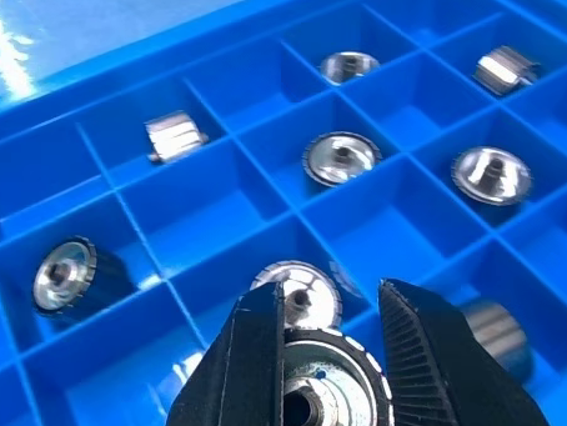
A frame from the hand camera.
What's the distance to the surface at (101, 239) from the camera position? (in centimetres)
21.3
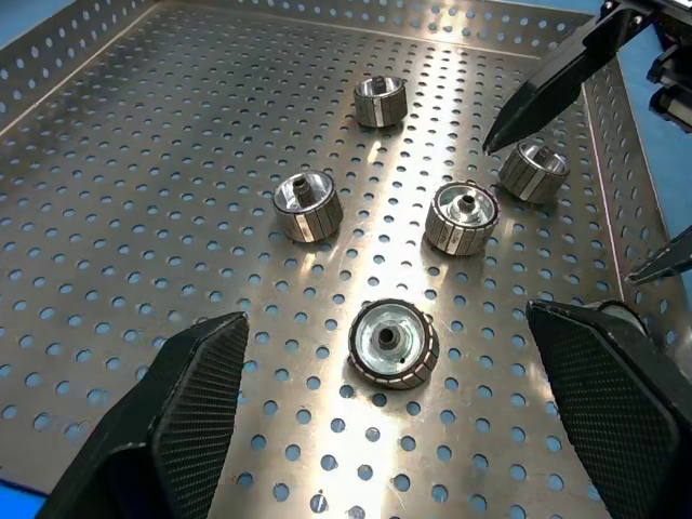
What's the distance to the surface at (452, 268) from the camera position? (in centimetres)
22.9
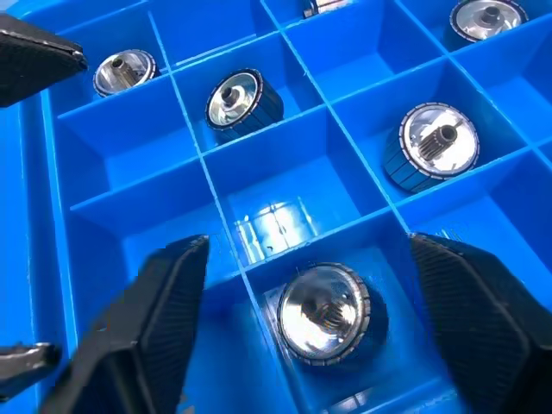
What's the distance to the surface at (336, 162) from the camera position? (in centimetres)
14.8
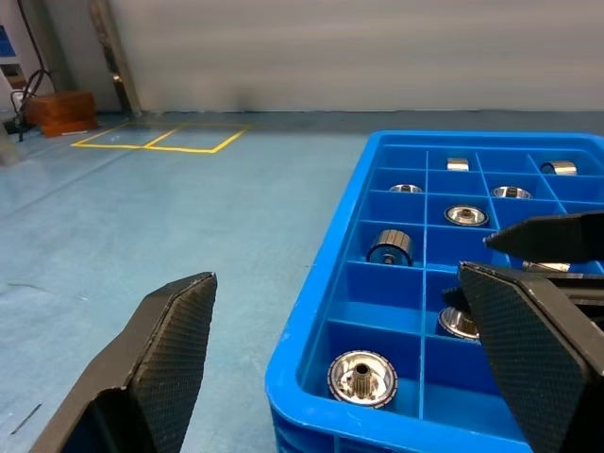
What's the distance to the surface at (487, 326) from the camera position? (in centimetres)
9.1
